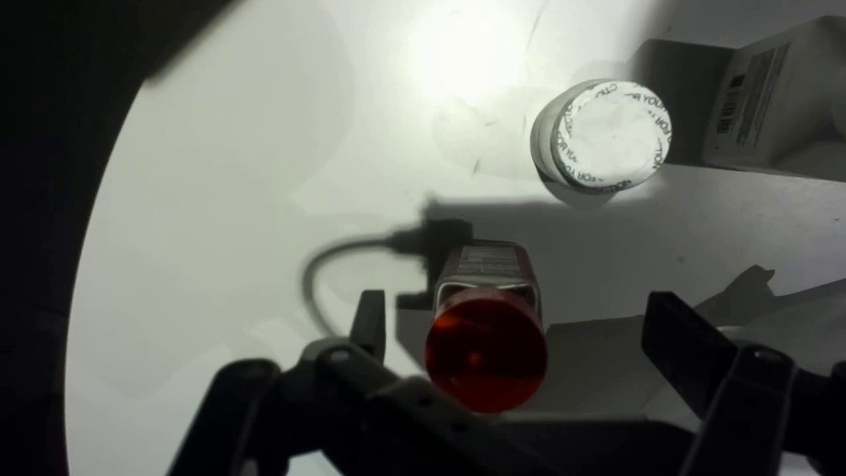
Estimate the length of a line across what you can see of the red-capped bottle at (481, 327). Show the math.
Physical size ~ 3.6 cm
Endpoints: (431, 327), (542, 327)
Size in the image = 542 - 431 = 111 px
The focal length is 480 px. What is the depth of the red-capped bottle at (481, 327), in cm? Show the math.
Depth = focal length * physical size / size in the image = 480 * 3.6 / 111 = 15.6 cm
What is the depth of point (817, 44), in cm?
16.9
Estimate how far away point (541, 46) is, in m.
0.250
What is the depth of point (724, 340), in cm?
12.6
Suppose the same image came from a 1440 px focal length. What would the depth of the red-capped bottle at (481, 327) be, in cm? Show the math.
Depth = focal length * physical size / size in the image = 1440 * 3.6 / 111 = 46.7 cm
